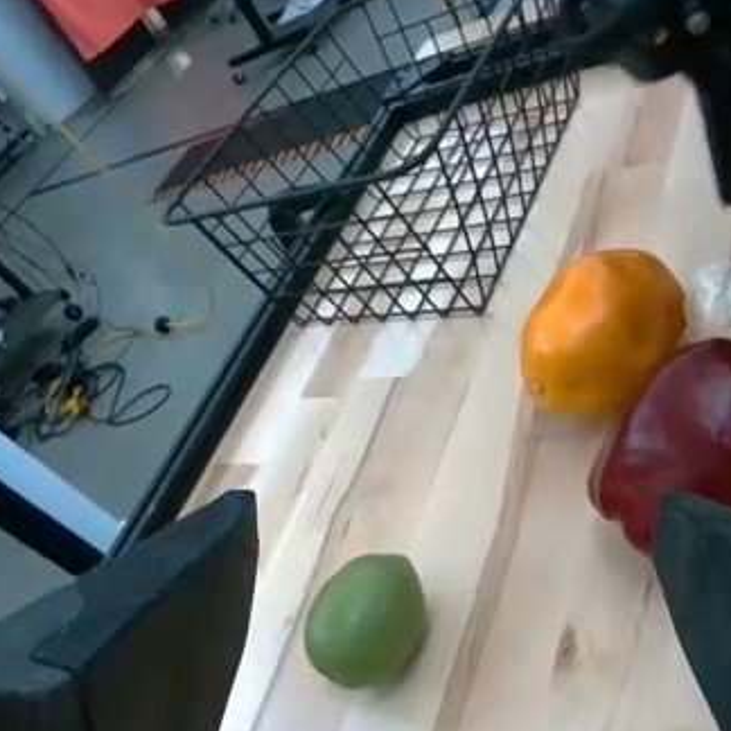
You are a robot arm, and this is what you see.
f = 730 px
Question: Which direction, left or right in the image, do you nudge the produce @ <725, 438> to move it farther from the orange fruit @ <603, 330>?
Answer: right

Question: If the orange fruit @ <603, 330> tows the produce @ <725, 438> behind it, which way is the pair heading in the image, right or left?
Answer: left

